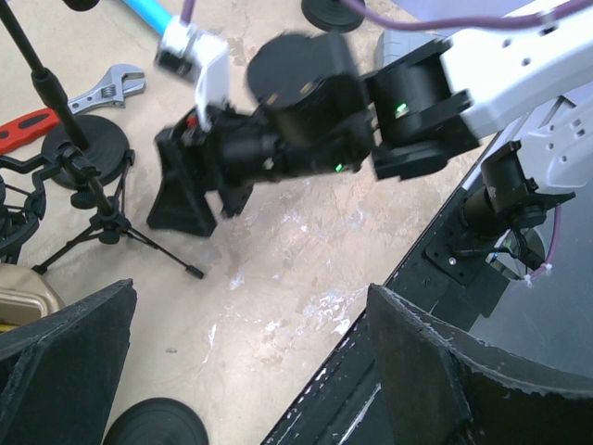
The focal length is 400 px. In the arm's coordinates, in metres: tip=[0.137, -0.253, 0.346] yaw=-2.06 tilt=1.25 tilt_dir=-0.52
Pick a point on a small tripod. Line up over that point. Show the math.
Small tripod: pixel (109, 227)
Where the gripper would land: (237, 364)
Error right in the picture ≈ -0.142 m
Error up in the picture ≈ 0.131 m
Picture right, in the arm's axes = (cos(yaw), sin(yaw)) = (cos(-2.06), sin(-2.06)) = (-0.470, -0.883)
Picture up, in the arm's axes = (-sin(yaw), cos(yaw)) = (0.883, -0.470)
Move = error right × picture right + error up × picture up = -0.142 × (-0.470, -0.883) + 0.131 × (0.883, -0.470) = (0.182, 0.064) m
Target = tip + move = (0.137, -0.253) + (0.182, 0.064) = (0.319, -0.189) m
Length of the move = √(0.182² + 0.064²) = 0.193 m
Lined up to begin with (within 0.02 m)? 0.193 ≥ 0.02, so no
